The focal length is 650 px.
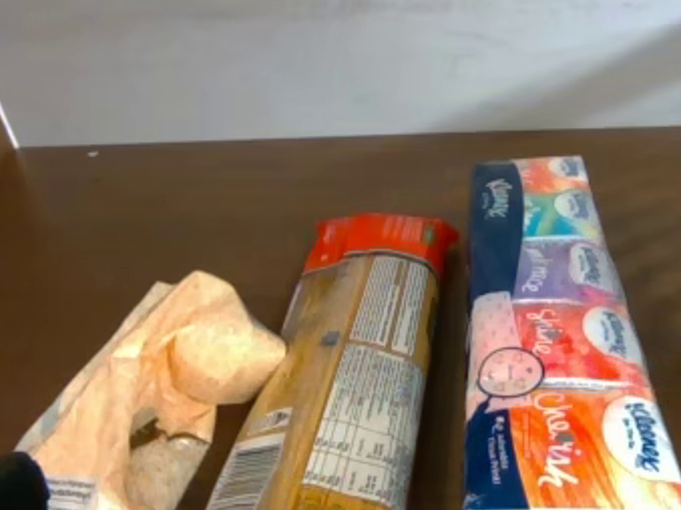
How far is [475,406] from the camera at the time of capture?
24.9 cm

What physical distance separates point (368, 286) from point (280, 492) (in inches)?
5.28

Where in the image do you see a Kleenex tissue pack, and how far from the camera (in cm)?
(561, 376), 24.8 cm

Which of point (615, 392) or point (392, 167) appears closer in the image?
point (615, 392)

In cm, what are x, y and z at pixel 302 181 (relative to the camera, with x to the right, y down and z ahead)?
(-3.1, -6.3, 56.5)

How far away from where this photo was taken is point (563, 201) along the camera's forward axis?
1.183ft

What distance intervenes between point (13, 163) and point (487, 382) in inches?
24.20

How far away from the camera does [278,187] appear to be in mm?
565

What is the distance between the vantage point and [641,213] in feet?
1.448

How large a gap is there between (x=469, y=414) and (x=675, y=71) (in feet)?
1.410

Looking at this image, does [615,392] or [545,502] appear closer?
[545,502]

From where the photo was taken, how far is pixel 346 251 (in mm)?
396

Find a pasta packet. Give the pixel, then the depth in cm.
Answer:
(342, 398), 29.0 cm

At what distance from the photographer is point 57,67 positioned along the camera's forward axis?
67.0 cm

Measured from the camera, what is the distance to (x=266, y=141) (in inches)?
25.90

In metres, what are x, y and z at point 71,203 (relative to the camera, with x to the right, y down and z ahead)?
(-0.233, -0.045, 0.598)

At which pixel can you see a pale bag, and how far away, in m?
(151, 418), 0.321 m

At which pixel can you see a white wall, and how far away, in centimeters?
(370, 17), 57.1 centimeters

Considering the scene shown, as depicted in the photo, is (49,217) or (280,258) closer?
(280,258)

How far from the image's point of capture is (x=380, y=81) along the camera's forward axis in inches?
23.62

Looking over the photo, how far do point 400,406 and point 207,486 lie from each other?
96 millimetres
